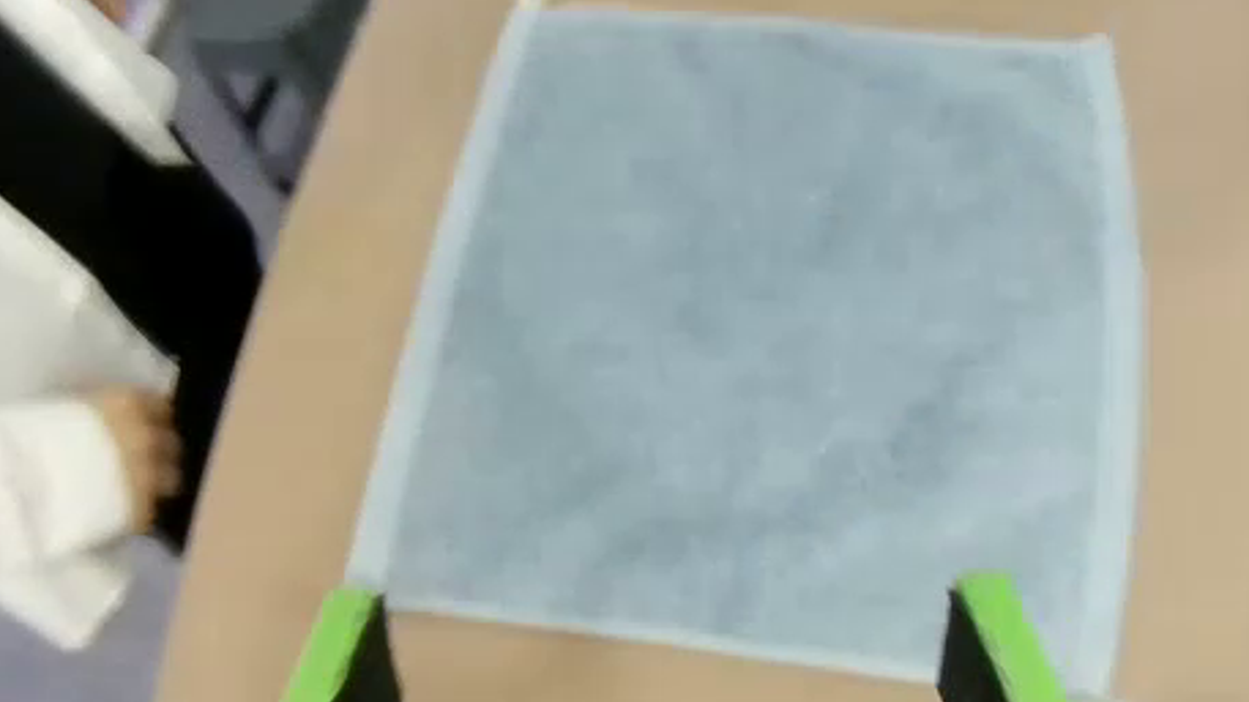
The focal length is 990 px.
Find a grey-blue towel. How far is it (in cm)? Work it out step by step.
Pixel: (772, 356)
Opposite edges: (415, 316), (1140, 368)
Apparent span = √((1140 - 415)² + (368 - 316)²) = 727 px
Real span ≈ 35.5 cm
Depth = focal length · real span / apparent span = 990 · 35.5 / 727 = 48.3 cm
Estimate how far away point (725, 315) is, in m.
0.47
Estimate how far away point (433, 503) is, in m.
0.45
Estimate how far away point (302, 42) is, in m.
1.29
